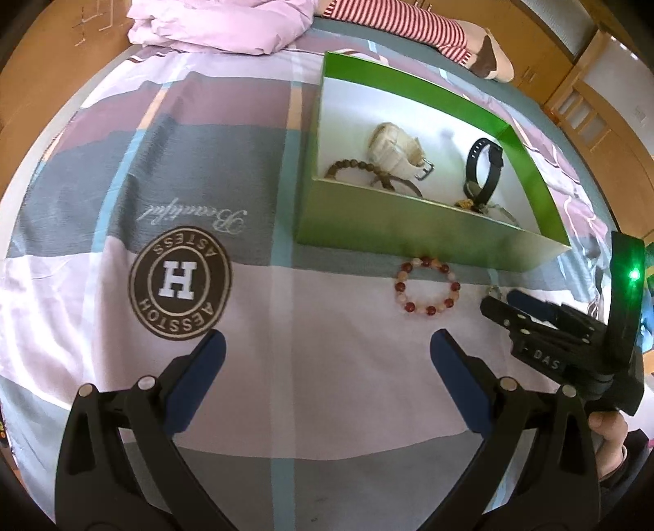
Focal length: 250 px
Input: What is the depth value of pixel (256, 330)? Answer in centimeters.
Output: About 15 centimeters.
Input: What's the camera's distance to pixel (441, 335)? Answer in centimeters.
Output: About 10 centimeters.
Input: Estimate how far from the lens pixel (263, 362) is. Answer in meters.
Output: About 0.14 meters.
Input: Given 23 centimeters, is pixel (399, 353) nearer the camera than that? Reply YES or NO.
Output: YES.
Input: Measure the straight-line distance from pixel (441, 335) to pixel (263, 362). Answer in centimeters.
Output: About 10 centimeters.
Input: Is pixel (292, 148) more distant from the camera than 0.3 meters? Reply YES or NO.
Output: NO.
